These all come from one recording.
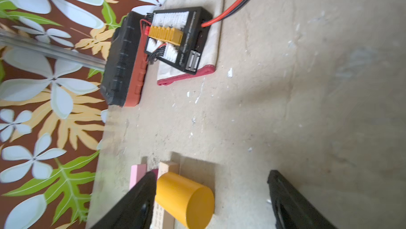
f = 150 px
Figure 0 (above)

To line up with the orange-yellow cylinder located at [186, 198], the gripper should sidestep left.
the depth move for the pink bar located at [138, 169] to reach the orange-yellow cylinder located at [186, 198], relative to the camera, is closer
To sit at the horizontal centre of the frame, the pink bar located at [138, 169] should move right.
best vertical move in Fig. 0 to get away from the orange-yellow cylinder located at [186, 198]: up
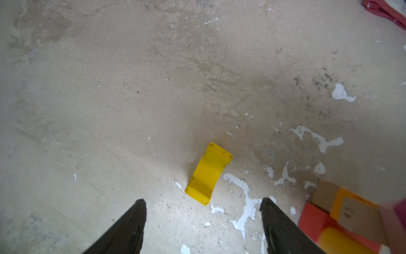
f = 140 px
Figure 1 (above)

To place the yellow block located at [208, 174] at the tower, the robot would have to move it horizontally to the right in the image.
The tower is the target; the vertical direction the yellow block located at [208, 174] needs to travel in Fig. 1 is down.
